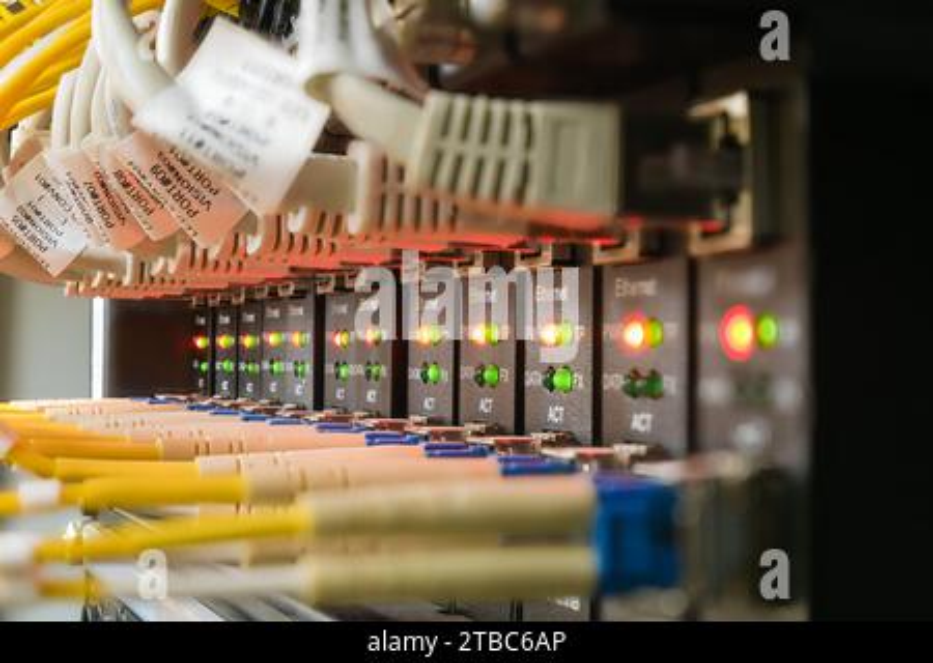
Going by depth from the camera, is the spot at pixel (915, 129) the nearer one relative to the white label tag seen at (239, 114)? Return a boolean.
True
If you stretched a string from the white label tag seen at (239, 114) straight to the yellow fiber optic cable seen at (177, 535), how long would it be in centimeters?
6.0
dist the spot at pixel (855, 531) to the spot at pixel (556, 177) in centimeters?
4.8
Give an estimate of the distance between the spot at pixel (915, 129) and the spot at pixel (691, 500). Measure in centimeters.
4.6
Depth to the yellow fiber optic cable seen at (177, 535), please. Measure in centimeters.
20.1
